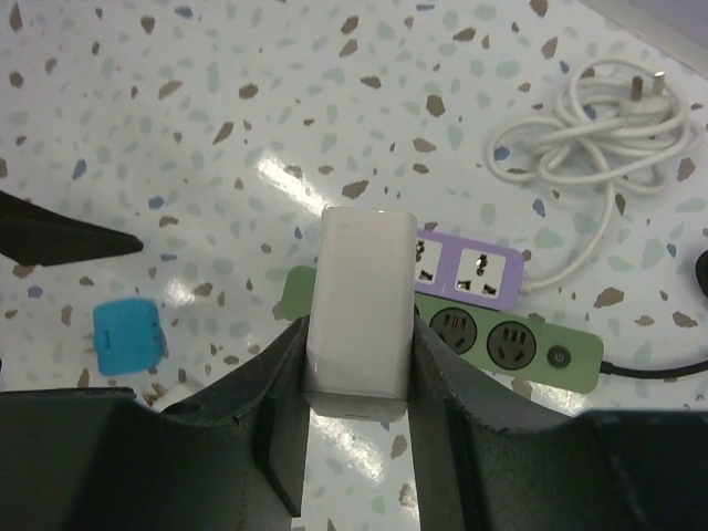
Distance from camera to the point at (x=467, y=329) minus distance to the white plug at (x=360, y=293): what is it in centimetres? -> 21 centimetres
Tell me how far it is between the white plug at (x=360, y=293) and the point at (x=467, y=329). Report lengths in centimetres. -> 22 centimetres
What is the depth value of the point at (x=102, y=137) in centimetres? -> 42 centimetres
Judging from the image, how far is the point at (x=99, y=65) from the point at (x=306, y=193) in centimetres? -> 25 centimetres
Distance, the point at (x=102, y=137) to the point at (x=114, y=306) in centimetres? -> 17 centimetres
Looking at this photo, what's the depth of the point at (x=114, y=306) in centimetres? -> 38 centimetres
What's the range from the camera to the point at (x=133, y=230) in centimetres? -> 40 centimetres
